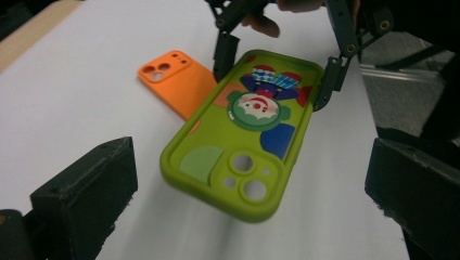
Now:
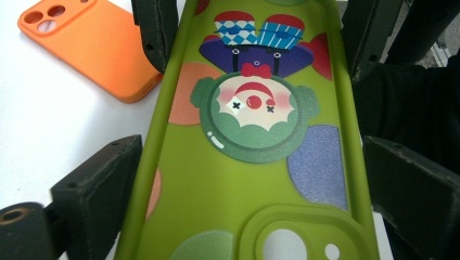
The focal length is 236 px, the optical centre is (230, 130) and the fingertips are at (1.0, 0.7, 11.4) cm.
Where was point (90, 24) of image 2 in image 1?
[186, 78]
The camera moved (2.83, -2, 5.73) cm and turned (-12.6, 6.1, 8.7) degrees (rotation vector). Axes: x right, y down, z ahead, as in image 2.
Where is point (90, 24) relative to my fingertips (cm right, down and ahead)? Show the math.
Same point in image 1: (186, 78)
Lens distortion: small
Without the rotation = (186, 78) rotated by (12.6, -6.1, -8.7) degrees = (143, 28)
Disparity in x = 143 − 90 = 53 px
Pixels from centre = 143 − 230 = -87 px
Depth = (focal length × move right − pixels from centre × move ahead) ÷ disparity = (236 × 2.83 − (-87) × 5.73) ÷ 53 = (667.88 − (-498.51)) ÷ 53 = 1166.39 ÷ 53 = 22.0 cm
Right of the camera = (x − centre x) × depth ÷ focal length = (90 − 230) × 22.0 ÷ 236 = -13.1 cm
Down from the camera = (y − centre y) × depth ÷ focal length = (24 − 130) × 22.0 ÷ 236 = -9.9 cm
Offset = (right, down, depth) − fingertips = (-13.1, -9.9, 22.0) − (1.0, 0.7, 11.4) = (-14.1, -10.6, 10.6) cm
Between the fingers? no
